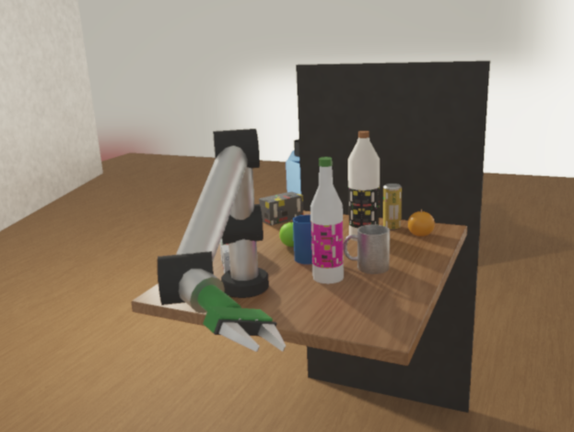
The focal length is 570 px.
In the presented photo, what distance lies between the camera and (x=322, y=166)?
133.0 centimetres

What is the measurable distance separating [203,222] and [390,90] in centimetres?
114.7

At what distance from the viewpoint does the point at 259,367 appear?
259.5 centimetres

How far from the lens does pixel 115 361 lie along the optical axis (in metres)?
2.70

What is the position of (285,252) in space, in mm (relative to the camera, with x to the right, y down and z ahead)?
(-5, 102, 1603)

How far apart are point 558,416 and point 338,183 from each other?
122.3 cm

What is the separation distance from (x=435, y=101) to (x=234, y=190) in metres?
1.04

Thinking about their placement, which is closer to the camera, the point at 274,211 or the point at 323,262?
the point at 323,262

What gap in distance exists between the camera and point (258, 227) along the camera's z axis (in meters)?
1.30

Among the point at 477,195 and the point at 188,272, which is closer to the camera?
the point at 188,272

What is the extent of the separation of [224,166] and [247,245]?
229 millimetres

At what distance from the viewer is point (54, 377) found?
2599 millimetres

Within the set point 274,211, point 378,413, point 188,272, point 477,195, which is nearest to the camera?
point 188,272

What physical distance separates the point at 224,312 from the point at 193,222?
25.6cm

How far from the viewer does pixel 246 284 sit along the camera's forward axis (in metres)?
1.33

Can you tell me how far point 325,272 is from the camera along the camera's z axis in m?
1.39

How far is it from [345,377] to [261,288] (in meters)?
1.23

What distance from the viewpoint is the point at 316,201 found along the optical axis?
4.430ft

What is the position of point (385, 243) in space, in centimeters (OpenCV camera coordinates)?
(24.4, 6.7, 141.9)

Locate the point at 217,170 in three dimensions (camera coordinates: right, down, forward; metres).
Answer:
(-0.140, -0.093, 1.165)

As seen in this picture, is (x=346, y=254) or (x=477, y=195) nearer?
(x=346, y=254)

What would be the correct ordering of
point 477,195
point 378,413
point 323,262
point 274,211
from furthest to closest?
point 378,413
point 477,195
point 274,211
point 323,262

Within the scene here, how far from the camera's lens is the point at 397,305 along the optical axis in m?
1.27
